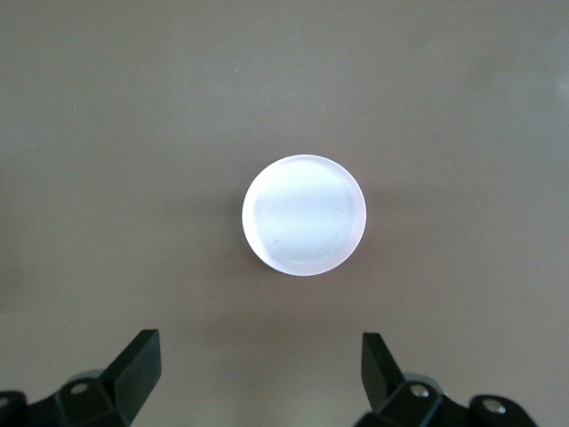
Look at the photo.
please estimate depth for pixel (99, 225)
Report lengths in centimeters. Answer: 53.2 centimeters
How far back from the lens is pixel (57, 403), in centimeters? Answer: 10.0 centimeters
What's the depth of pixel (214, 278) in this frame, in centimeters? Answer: 55.2 centimeters
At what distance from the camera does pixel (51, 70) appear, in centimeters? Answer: 48.6 centimeters
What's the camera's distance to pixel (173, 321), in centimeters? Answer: 56.6 centimeters
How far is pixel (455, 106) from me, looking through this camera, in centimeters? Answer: 50.5 centimeters
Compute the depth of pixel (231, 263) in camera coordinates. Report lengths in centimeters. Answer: 54.8 centimeters
